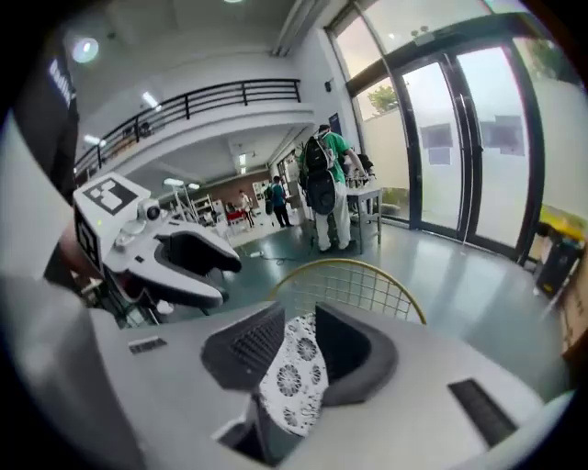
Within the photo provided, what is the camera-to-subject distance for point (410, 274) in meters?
1.073

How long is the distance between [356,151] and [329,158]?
127.5cm

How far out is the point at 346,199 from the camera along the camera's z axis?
146.6 cm

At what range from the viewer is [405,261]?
1.249m

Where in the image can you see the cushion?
[295, 386]

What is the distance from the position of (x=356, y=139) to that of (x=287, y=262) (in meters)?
2.335

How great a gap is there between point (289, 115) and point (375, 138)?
1.817 meters

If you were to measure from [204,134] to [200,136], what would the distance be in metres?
0.077

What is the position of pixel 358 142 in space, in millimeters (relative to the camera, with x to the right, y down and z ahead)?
(1086, -1559, 2066)

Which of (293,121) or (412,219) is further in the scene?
(293,121)

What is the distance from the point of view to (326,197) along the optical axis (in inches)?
55.25

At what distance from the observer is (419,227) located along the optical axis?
1.650m

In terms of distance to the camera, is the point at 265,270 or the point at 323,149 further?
the point at 265,270

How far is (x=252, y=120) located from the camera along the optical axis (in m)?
2.235

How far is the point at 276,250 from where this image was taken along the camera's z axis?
2.303m

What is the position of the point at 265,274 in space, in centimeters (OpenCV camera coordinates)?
(-38.8, 54.9, 170.1)

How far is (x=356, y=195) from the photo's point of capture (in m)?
1.322

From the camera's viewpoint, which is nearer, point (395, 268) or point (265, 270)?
point (395, 268)
